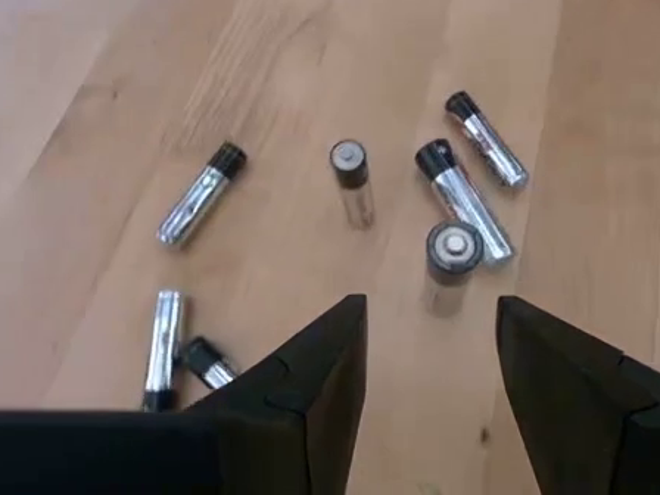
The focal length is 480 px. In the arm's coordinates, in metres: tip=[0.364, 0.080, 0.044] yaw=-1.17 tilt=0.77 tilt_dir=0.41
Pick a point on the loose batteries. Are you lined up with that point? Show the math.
Loose batteries: pixel (454, 245)
Where the gripper would land if lowered vertically: (429, 356)
Error right in the image ≈ 0.004 m
Error up in the image ≈ 0.018 m
Image right, in the arm's axes = (cos(yaw), sin(yaw)) = (cos(-1.17), sin(-1.17)) = (0.390, -0.921)
Image up, in the arm's axes = (-sin(yaw), cos(yaw)) = (0.921, 0.390)
Move = error right × image right + error up × image up = 0.004 × (0.390, -0.921) + 0.018 × (0.921, 0.390) = (0.018, 0.003) m
New position = tip + move = (0.364, 0.080) + (0.018, 0.003) = (0.382, 0.083) m
Distance to move = √(0.018² + 0.003²) = 0.018 m
Lined up (within 0.02 m)? 0.018 < 0.02, so yes
